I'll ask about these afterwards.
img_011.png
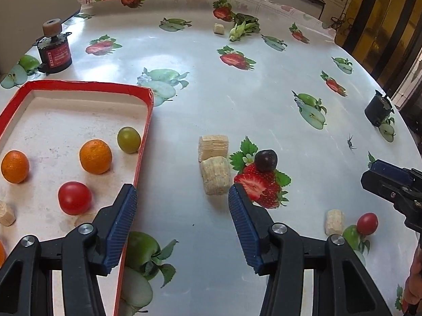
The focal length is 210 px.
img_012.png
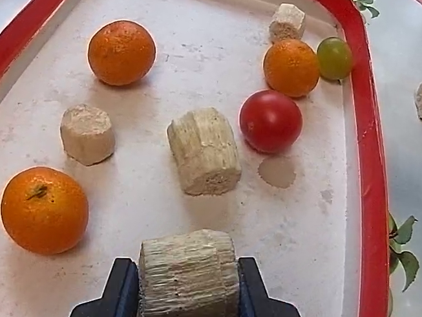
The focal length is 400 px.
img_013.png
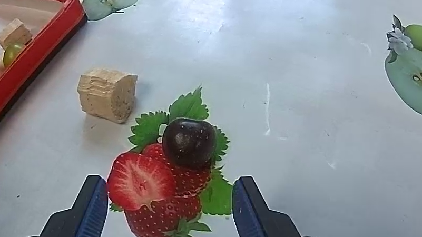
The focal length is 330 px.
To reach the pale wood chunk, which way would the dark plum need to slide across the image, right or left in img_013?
left
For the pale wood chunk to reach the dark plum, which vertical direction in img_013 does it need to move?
down
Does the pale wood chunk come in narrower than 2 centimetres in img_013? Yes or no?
no
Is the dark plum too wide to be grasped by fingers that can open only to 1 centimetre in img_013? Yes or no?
yes
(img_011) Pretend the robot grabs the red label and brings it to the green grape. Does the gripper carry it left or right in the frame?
right
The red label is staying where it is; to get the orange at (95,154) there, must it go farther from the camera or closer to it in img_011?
farther
